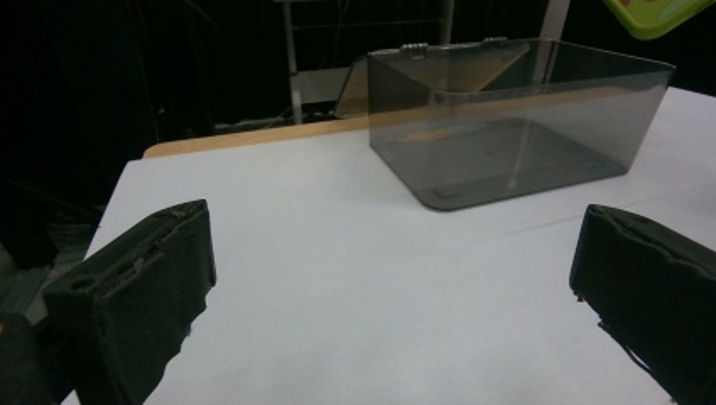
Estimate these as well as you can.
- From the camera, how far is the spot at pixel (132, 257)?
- Roughly 6.5 centimeters
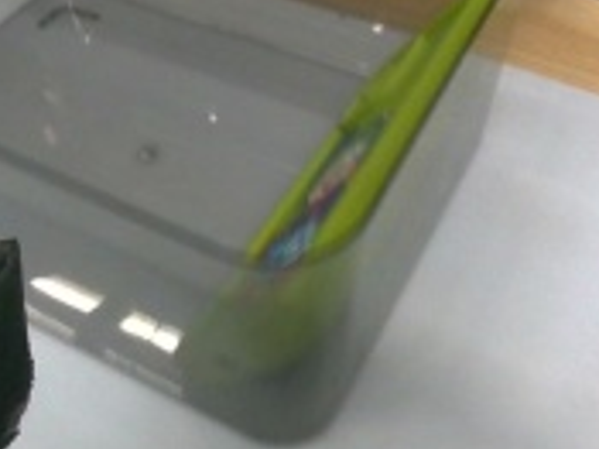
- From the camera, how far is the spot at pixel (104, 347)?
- Roughly 22.7 centimeters
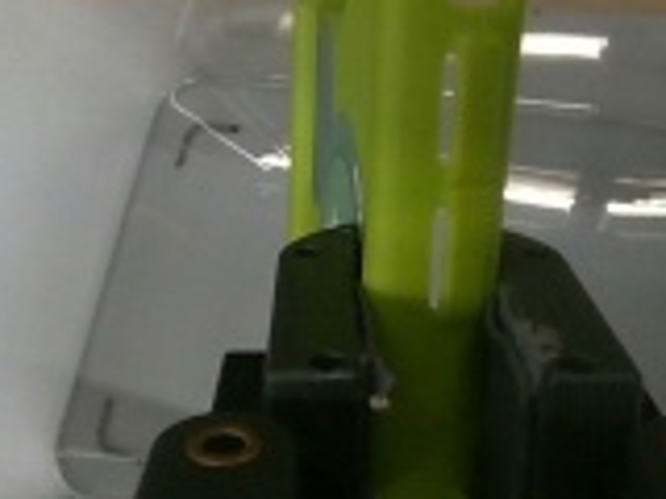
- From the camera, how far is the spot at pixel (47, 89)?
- Roughly 30.3 centimeters
